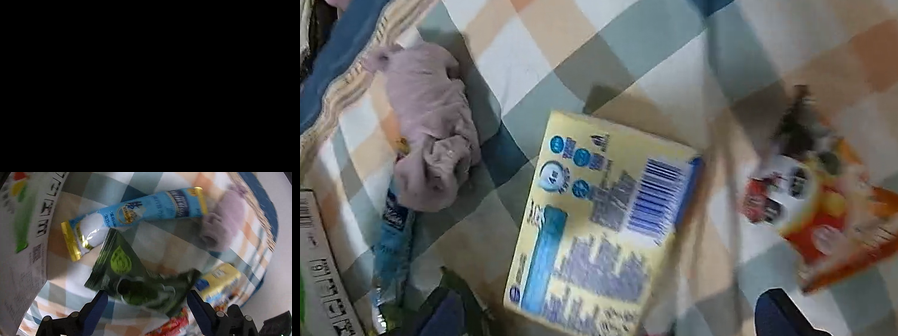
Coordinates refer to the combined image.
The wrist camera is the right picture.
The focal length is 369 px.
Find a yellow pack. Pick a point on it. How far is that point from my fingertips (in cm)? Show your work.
Where the fingertips would meet: at (610, 289), depth: about 12.9 cm
Yellow pack: at (599, 225), depth: about 16.2 cm
Forward = object depth - fingertip depth = 16.2 - 12.9 = 3.3 cm
Right of the fingertips: about -0.5 cm
Down from the fingertips: about -2.0 cm
Total distance = sqrt(forward^2 + right^2 + down^2) = sqrt(3.3^2 + (-0.5)^2 + (-2.0)^2) = 3.9 cm
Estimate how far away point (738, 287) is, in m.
0.175
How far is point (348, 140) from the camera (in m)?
0.244
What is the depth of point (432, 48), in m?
0.206
